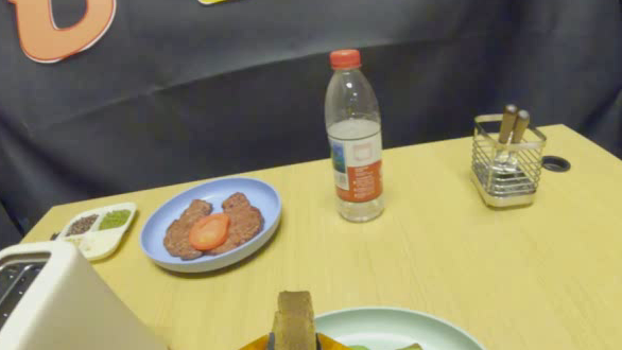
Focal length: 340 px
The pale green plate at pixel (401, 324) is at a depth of 25.6 cm.
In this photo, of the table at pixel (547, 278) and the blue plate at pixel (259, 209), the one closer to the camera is the table.
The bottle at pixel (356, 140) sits 38.0 cm from the camera.
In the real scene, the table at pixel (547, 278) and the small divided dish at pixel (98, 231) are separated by 64.5 cm, point to point.
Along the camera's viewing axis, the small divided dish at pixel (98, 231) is 49.3 cm out.
